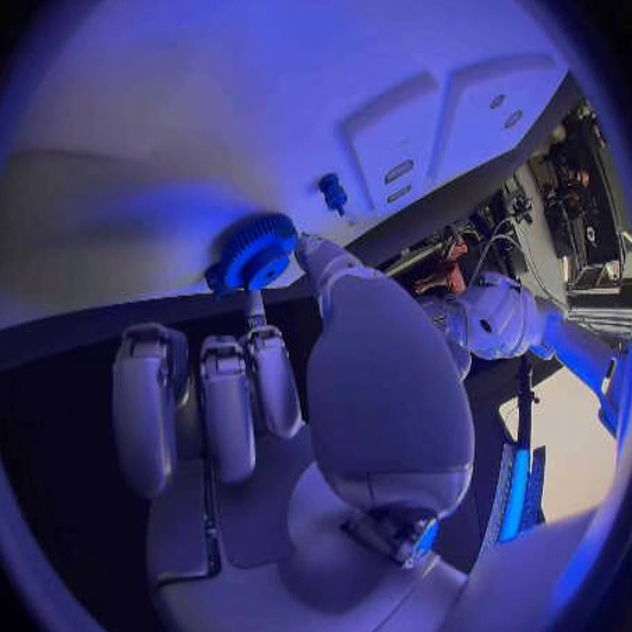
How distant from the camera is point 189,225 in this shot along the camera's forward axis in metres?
0.082

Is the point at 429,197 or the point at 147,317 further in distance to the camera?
the point at 429,197

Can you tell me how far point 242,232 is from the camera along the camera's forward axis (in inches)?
4.28

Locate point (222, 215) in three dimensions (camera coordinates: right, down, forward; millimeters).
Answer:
(-52, -45, 92)

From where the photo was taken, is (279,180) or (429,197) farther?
(429,197)

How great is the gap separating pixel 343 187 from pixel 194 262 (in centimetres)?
11.6

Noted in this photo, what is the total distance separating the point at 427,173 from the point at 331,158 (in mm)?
106

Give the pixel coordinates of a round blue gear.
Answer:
[256,253]

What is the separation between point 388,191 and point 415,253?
1.494m

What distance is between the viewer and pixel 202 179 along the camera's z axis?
2.51 inches

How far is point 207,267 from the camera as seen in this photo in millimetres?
129

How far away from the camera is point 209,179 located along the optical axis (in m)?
0.066

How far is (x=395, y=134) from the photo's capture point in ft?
0.257

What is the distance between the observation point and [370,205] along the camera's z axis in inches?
6.69

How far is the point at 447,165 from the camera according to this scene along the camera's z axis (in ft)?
0.419

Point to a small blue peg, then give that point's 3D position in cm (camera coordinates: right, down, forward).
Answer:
(334,194), at (1.2, -6.0, 10.7)

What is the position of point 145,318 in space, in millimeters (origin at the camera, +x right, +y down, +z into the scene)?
(-180, 2, 148)

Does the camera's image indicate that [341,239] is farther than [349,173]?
Yes

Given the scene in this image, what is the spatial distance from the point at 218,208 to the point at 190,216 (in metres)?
0.015
